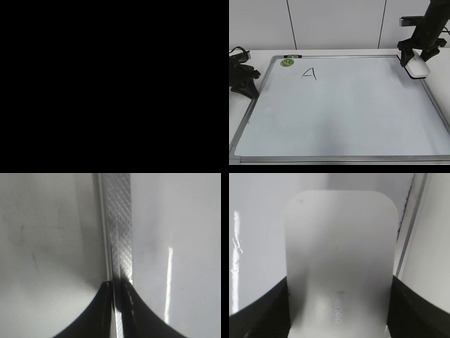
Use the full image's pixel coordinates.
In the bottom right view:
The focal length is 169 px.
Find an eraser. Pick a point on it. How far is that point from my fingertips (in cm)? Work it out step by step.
Where the fingertips would meet: at (338, 284), depth ≈ 12.1 cm
Eraser: at (339, 252), depth ≈ 9.5 cm
Forward = object depth - fingertip depth = 9.5 - 12.1 = -2.6 cm
Right of the fingertips ≈ 0.1 cm
Down from the fingertips ≈ -2.4 cm
Straight-line distance = √(forward² + right² + down²) = √((-2.6)² + 0.1² + (-2.4)²) = 3.5 cm
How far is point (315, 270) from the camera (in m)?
0.098
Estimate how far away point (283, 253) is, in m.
0.220
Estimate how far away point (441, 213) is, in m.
0.201
